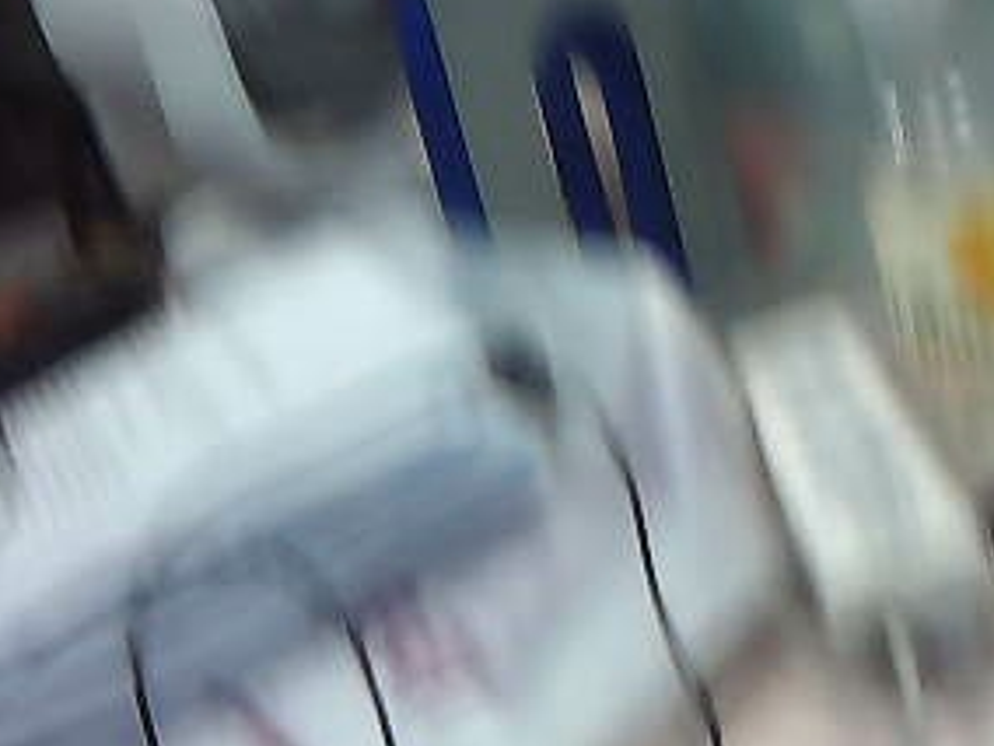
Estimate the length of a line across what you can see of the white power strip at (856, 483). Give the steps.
Physical size ≈ 5.7 cm
Edge pixels: (785, 510), (933, 455)
Apparent size = √((933 − 785)² + (510 − 455)²) = 158 px
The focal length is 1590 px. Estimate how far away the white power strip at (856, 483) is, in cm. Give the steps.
Depth = focal length × physical size ÷ apparent size = 1590 × 5.7 ÷ 158 = 57.4 cm
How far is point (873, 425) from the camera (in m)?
0.606
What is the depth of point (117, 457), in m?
0.640
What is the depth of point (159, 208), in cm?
108.1
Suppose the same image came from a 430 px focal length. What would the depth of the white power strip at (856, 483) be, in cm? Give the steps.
Depth = focal length × physical size ÷ apparent size = 430 × 5.7 ÷ 158 = 15.5 cm
